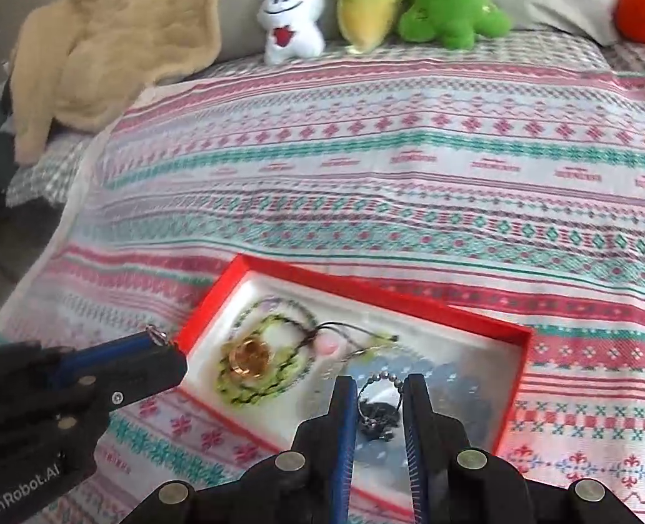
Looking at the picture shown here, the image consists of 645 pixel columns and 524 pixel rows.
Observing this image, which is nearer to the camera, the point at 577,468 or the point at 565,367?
the point at 577,468

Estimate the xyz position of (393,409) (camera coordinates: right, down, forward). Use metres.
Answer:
(0.029, 0.064, 0.155)

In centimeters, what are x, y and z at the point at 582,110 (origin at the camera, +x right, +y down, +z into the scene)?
(23.2, -14.6, 27.7)

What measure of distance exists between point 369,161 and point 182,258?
18.7 cm

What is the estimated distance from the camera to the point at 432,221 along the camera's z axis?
0.265 meters

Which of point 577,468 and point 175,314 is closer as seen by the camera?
point 577,468

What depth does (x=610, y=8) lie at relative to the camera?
418 millimetres

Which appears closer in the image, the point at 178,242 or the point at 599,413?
the point at 599,413

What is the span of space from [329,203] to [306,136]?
12.8 centimetres

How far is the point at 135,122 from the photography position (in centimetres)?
57.5

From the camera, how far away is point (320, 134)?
15.19 inches

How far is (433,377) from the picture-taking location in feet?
0.529

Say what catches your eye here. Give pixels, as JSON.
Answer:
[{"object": "ball chain", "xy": [379, 381]}, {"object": "green beaded bracelet", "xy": [264, 381]}]

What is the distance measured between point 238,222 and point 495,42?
47.6 cm

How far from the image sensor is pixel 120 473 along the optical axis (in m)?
0.210

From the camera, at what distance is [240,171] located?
40.5 centimetres

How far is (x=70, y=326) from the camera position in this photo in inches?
12.02

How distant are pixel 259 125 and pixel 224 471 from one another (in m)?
0.363
